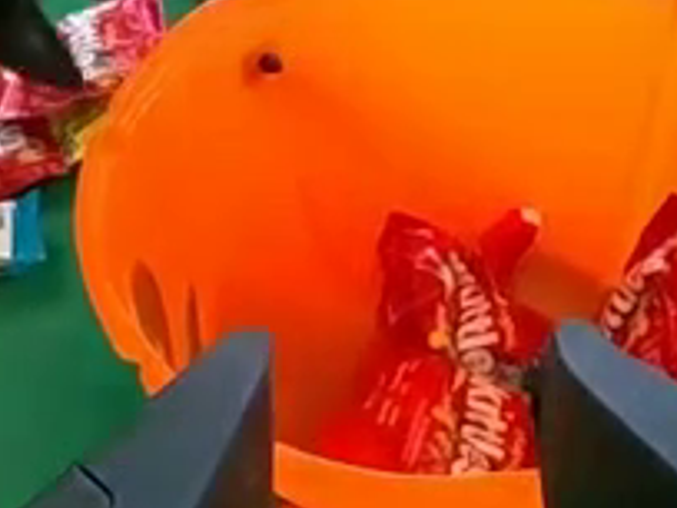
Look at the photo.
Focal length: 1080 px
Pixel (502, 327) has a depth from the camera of 0.344 m.
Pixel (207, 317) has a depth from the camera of 0.317 m.
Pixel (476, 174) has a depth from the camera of 0.361 m.
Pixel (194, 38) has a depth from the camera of 0.287 m.
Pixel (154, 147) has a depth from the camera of 0.281 m.
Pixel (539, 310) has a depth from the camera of 0.365 m.
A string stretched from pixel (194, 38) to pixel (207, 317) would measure 0.082 m.
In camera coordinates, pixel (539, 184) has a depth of 0.359 m.
